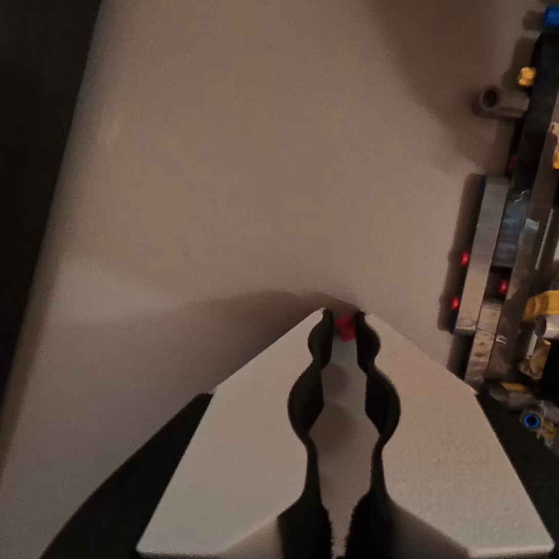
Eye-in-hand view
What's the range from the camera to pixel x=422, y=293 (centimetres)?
14.9

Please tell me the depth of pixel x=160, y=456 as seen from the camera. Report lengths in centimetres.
8.0

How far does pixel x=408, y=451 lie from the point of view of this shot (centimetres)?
7.3

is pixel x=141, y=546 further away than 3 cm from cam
yes

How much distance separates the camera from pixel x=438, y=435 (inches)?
3.0

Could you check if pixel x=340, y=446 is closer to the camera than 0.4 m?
yes

